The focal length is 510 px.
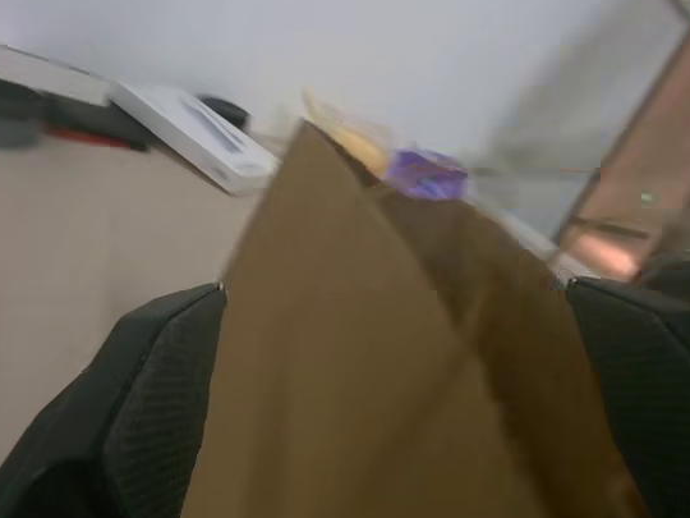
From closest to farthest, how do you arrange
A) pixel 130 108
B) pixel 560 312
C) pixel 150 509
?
pixel 150 509 → pixel 560 312 → pixel 130 108

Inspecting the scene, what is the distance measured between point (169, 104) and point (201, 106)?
5.1 cm

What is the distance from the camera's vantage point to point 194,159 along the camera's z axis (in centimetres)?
52.4

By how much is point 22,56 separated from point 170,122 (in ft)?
0.48

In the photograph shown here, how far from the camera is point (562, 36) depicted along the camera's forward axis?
0.93 m

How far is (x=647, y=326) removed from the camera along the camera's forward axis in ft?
0.25

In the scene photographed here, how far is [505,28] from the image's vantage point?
0.86 m

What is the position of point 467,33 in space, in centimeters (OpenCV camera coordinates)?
(20.3, -37.4, 83.6)

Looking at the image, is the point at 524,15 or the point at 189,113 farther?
the point at 524,15

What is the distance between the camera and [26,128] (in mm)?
412

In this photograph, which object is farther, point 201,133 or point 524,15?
point 524,15

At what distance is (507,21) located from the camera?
0.86 meters

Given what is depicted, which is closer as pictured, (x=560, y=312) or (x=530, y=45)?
(x=560, y=312)

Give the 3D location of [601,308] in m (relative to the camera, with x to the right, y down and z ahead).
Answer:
(0.046, 0.009, 0.089)

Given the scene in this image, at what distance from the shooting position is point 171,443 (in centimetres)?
7.2

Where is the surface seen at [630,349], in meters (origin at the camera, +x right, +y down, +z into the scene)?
(0.046, 0.015, 0.079)

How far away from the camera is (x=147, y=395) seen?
0.213 feet

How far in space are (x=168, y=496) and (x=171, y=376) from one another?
1.6 centimetres

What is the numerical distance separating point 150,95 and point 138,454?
1.920ft

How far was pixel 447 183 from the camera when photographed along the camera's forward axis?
0.80m

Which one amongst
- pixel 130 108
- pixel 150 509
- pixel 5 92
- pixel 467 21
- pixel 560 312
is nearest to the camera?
pixel 150 509

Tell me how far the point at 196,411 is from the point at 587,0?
3.520 ft

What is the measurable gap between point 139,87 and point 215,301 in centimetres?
55.7
